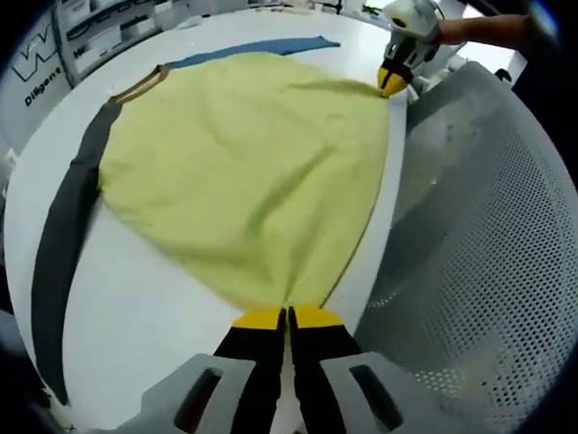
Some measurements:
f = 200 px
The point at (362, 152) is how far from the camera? 19.0 cm
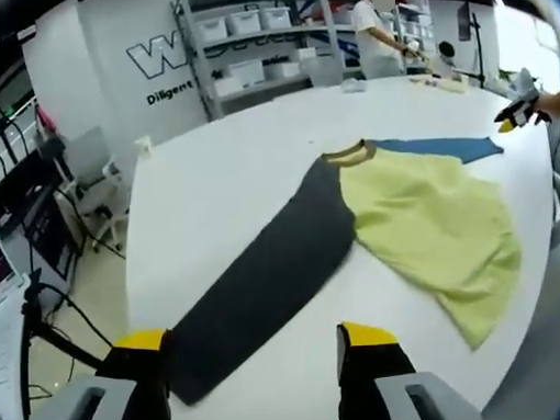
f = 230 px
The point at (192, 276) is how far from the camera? 29.8 cm
